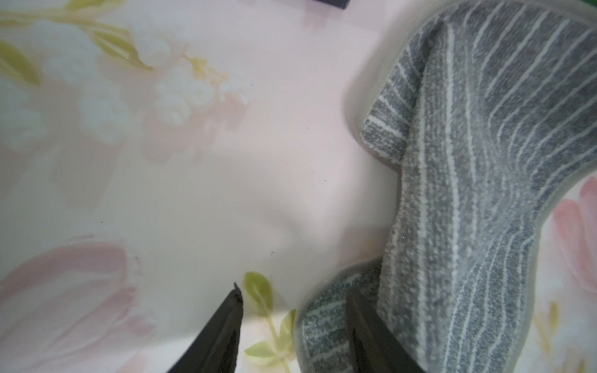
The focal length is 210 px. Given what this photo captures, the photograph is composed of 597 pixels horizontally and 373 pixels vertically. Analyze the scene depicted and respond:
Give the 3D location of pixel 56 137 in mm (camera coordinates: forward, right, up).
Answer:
(94, -108, 19)

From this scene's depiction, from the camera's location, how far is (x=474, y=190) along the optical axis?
97 mm

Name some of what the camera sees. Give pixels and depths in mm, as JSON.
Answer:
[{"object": "dishcloth", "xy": [484, 161], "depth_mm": 103}]

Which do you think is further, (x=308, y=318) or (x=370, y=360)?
(x=308, y=318)

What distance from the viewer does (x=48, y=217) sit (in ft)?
0.304

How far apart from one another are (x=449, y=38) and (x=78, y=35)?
18.2cm

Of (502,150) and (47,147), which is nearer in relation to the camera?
(47,147)

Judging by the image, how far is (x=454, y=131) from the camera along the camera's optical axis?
0.334 feet

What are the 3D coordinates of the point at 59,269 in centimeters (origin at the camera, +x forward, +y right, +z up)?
(9.3, -10.6, -3.7)

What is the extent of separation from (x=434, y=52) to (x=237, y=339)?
163mm

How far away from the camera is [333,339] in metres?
0.117

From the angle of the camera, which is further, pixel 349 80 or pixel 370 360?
pixel 349 80

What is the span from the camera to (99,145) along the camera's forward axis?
3.83 inches

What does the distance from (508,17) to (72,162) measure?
23.4 centimetres

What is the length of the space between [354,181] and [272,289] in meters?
0.072

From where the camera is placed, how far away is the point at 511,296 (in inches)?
5.50

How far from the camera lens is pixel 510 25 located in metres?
0.116

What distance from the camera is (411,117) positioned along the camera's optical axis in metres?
0.124
